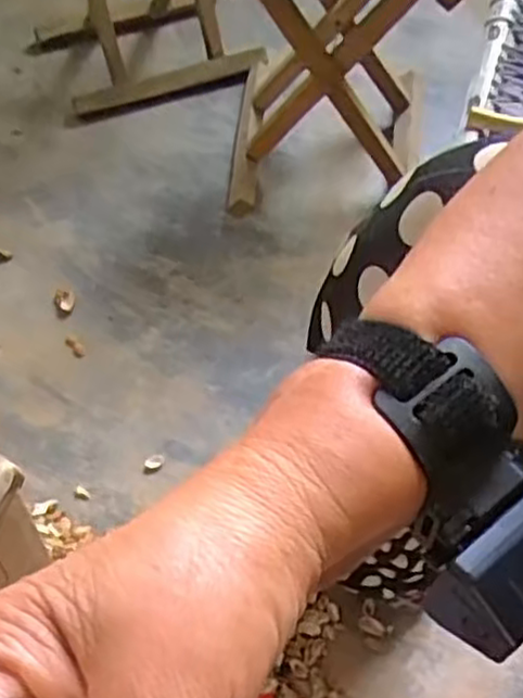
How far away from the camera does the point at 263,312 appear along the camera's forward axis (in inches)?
37.35

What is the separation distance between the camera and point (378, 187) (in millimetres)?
1088

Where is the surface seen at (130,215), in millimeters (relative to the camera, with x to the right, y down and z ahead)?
(-179, -182, 1052)

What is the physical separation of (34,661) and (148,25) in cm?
130.2

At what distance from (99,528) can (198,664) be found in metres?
0.634

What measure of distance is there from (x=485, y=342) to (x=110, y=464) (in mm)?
632

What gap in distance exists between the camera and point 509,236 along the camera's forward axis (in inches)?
9.50

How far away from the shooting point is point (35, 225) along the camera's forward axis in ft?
3.402

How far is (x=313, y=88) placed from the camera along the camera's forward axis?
100.6 cm

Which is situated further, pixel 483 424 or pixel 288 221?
pixel 288 221

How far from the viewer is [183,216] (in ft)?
3.454

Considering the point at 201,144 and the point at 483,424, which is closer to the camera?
the point at 483,424

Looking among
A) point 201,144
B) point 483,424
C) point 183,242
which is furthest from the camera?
point 201,144

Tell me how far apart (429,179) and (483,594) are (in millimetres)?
190

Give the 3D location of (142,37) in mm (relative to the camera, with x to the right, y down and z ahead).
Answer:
(-202, -526, 1315)

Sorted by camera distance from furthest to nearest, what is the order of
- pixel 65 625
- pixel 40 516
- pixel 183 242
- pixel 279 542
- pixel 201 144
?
1. pixel 201 144
2. pixel 183 242
3. pixel 40 516
4. pixel 279 542
5. pixel 65 625

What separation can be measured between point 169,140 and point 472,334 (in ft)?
3.195

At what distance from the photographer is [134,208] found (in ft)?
3.467

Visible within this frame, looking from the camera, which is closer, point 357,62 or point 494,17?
point 494,17

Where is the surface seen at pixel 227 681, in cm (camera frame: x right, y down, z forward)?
(-0.7, 7.3, 16.4)

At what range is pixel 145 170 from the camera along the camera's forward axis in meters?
1.099

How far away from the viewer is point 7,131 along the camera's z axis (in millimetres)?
1187

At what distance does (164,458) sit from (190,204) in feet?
1.347
